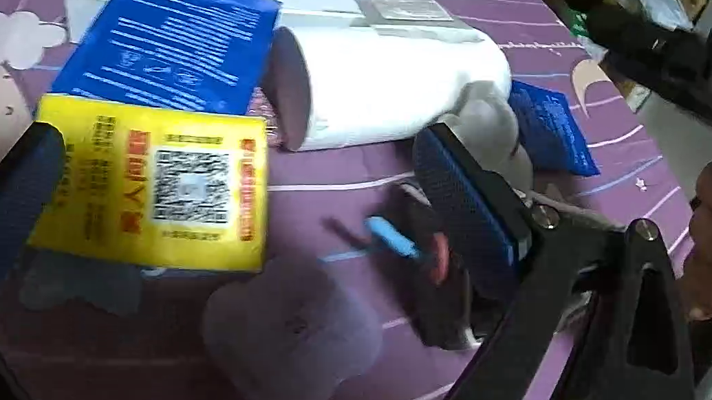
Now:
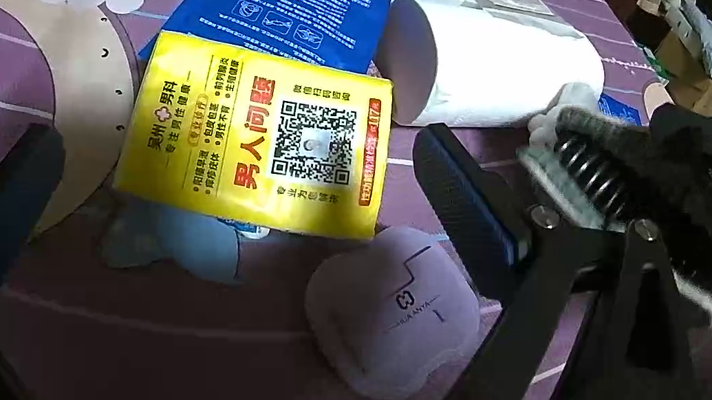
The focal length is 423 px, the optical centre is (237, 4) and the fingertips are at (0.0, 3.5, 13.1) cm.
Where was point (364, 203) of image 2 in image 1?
[246, 238]
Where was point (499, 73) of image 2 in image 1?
[383, 92]
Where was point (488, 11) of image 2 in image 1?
[376, 28]
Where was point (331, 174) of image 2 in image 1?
[210, 214]
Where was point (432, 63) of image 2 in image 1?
[307, 94]
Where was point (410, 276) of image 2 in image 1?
[301, 302]
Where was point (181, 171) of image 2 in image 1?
[74, 223]
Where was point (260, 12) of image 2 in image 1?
[141, 60]
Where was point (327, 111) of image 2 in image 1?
[200, 156]
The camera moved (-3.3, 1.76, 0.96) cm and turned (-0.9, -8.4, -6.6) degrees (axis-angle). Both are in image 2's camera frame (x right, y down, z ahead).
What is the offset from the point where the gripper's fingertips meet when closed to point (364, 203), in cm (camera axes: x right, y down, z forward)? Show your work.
Same point in image 1: (246, 238)
Lens distortion: too large to triangulate
Depth ≈ 14.3 cm
Right of the camera ≈ 4.8 cm
Down from the camera ≈ 7.6 cm
From the fingertips = (right, down, depth) − fingertips = (4.8, 7.6, 14.3) − (0.0, 3.5, 13.1) = (4.8, 4.1, 1.2) cm
Between the fingers? no
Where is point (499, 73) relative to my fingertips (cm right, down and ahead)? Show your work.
Same point in image 1: (383, 92)
Lens distortion: too large to triangulate
Depth ≈ 17.7 cm
Right of the camera ≈ 12.9 cm
Down from the camera ≈ 3.4 cm
From the fingertips = (right, down, depth) − fingertips = (12.9, 3.4, 17.7) − (0.0, 3.5, 13.1) = (12.9, -0.1, 4.6) cm
Between the fingers? no
